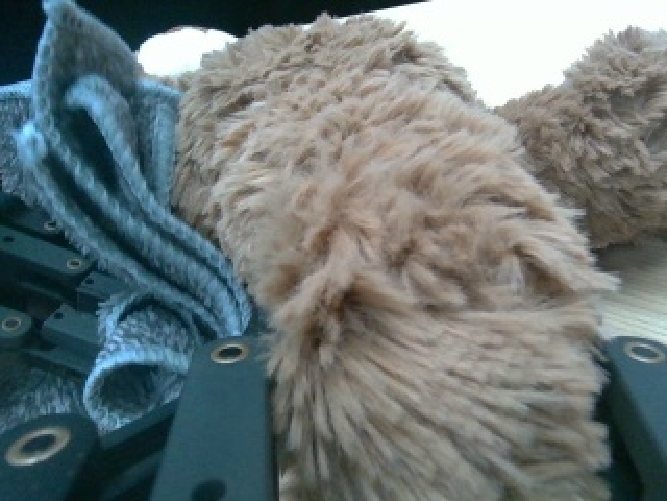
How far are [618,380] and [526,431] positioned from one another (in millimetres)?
16

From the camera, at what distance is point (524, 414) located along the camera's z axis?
6.0 centimetres

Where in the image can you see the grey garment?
(119, 239)

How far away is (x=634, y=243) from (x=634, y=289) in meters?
0.023

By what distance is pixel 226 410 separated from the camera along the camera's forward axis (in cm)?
6.2

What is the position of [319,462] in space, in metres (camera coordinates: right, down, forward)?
(-0.002, 0.030, 0.064)

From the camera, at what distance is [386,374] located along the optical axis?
0.211ft

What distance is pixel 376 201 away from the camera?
76 mm

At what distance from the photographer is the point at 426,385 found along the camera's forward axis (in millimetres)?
62

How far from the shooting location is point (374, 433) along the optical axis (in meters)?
0.061

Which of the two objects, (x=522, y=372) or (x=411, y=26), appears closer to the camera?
(x=522, y=372)

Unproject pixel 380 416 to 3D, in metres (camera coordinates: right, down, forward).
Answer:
(0.007, 0.023, 0.062)

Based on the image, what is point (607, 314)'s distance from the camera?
0.491ft

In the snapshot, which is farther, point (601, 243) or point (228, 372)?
point (601, 243)

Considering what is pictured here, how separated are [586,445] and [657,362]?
0.059 ft

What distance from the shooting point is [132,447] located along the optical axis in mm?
65

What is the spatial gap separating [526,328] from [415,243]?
0.021 meters

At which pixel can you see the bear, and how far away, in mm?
(399, 314), 68 mm

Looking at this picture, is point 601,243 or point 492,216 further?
point 601,243
